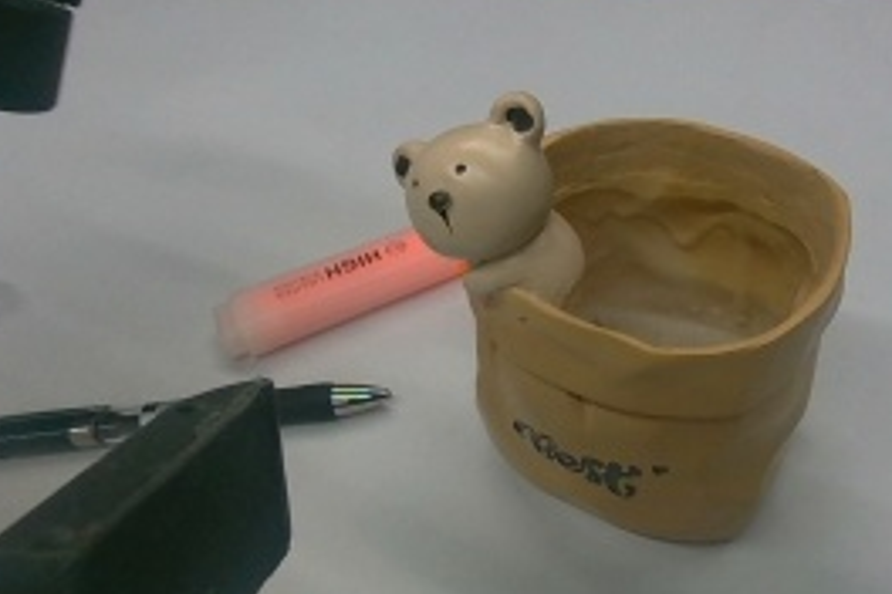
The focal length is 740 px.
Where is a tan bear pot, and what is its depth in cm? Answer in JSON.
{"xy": [670, 376], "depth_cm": 12.9}
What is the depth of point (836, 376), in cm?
20.8
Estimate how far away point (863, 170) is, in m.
0.264
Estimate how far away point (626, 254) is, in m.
0.198
